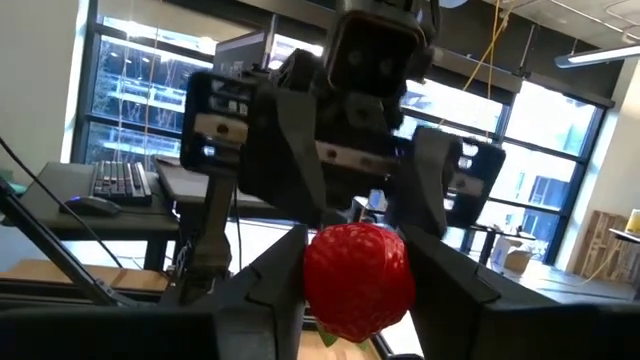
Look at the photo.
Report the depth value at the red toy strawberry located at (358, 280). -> roughly 8 centimeters
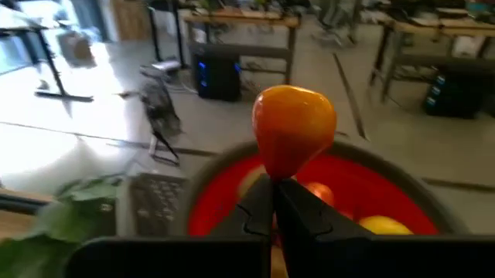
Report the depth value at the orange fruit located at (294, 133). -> roughly 9 centimeters
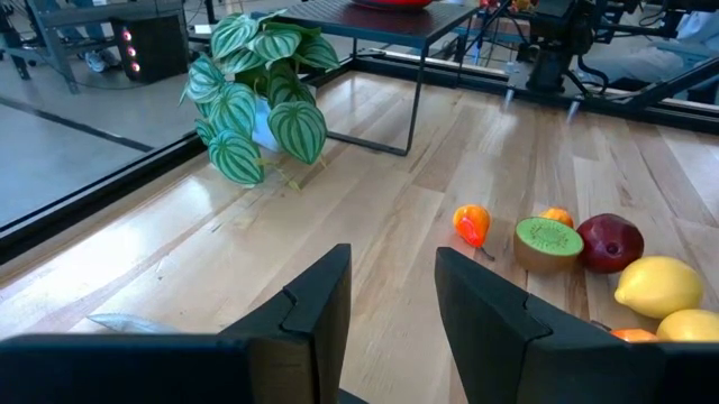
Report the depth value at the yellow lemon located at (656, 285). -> roughly 25 centimeters
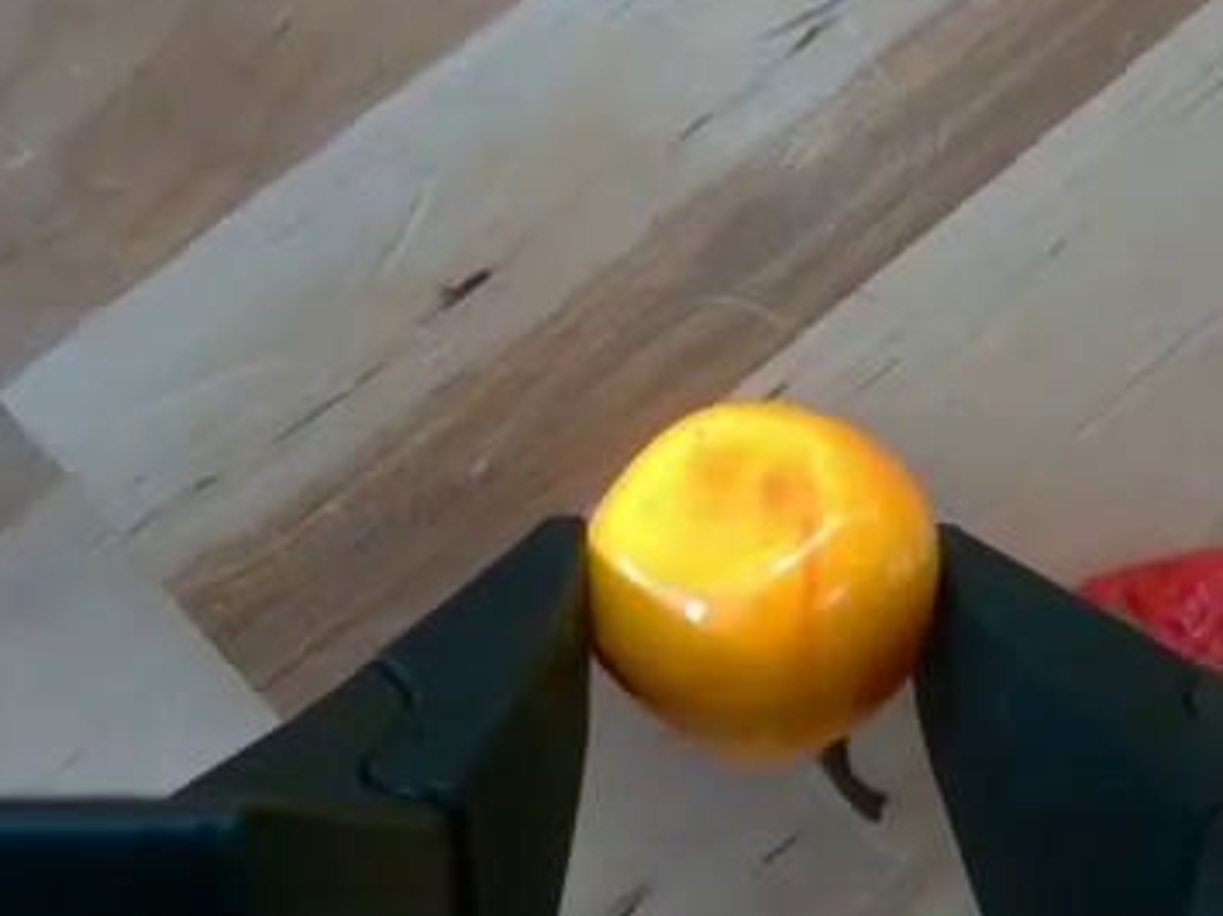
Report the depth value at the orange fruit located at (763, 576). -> roughly 9 centimeters
